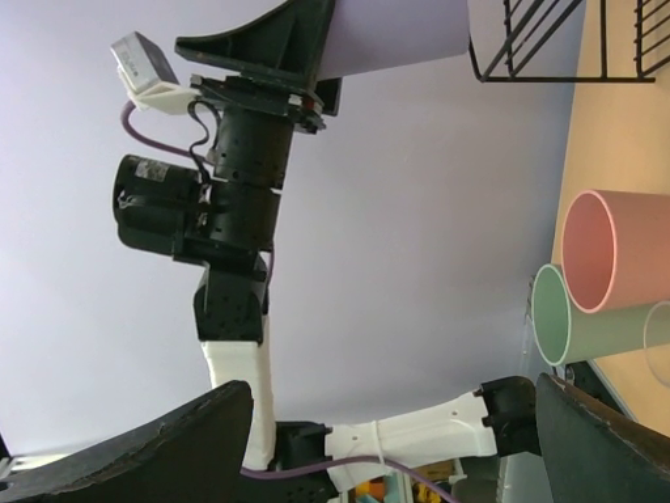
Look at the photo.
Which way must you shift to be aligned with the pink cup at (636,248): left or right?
right

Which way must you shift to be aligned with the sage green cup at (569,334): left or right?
right

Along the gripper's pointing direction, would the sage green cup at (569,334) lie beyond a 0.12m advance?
yes

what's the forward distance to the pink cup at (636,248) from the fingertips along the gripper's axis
16cm

